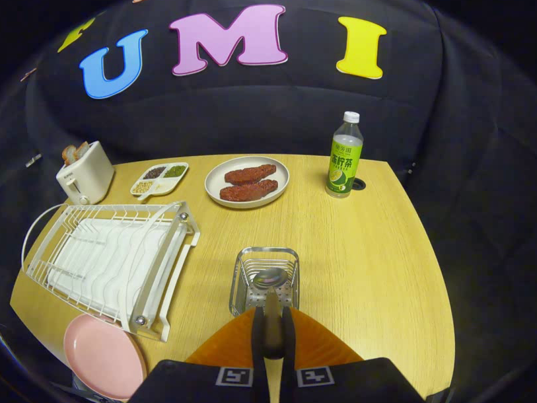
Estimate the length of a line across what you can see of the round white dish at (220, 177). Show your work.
Real size: about 19.7 cm
Edge pixels: (204, 184), (288, 179)
Apparent size = sqrt((288 - 204)^2 + (184 - 179)^2) = 84 px
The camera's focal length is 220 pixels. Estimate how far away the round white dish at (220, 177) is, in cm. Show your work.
Depth = focal length * real size / apparent size = 220 * 19.7 / 84 = 51.6 cm
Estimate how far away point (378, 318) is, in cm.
26.4
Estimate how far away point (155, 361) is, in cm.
21.3
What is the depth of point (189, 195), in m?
0.48
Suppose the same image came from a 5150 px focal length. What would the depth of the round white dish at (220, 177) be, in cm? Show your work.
Depth = focal length * real size / apparent size = 5150 * 19.7 / 84 = 1207.8 cm
